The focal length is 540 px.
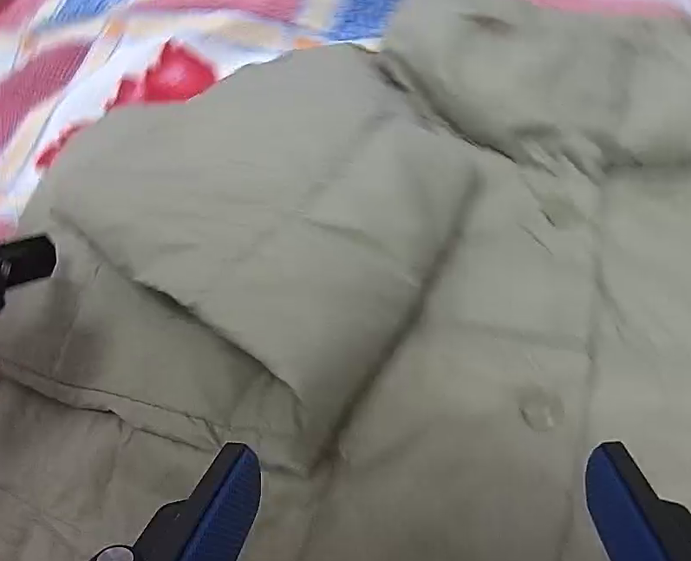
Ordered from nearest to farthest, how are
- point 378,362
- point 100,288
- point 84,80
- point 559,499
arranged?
point 559,499 → point 378,362 → point 100,288 → point 84,80

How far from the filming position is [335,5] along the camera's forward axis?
1.221 ft

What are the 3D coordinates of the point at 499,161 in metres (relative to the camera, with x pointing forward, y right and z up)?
(0.262, 0.078, 0.062)

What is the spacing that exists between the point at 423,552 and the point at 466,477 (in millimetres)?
31

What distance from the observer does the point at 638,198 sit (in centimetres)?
24.0

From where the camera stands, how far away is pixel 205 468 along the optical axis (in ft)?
0.652

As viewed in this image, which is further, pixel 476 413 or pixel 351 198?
pixel 351 198

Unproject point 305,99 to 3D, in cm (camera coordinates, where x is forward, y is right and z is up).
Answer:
(28.4, -2.4, 10.0)

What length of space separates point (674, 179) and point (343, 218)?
17.3 cm

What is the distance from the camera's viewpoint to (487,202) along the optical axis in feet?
0.821

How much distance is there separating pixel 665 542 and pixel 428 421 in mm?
127

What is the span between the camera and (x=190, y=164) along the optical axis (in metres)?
0.258

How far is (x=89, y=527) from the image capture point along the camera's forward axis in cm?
19.2

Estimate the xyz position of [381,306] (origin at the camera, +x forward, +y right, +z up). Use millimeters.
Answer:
(209, 14, -10)

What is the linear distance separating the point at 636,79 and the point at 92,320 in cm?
29.9

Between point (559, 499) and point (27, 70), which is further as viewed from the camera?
point (27, 70)

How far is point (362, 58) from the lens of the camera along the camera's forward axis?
0.978ft

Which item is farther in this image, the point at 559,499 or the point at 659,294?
the point at 659,294

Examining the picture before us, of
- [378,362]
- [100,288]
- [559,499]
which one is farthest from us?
[100,288]

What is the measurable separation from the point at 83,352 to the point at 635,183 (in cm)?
28.1

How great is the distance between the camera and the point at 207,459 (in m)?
0.200

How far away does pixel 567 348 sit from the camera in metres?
0.198

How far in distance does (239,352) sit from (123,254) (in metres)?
0.080
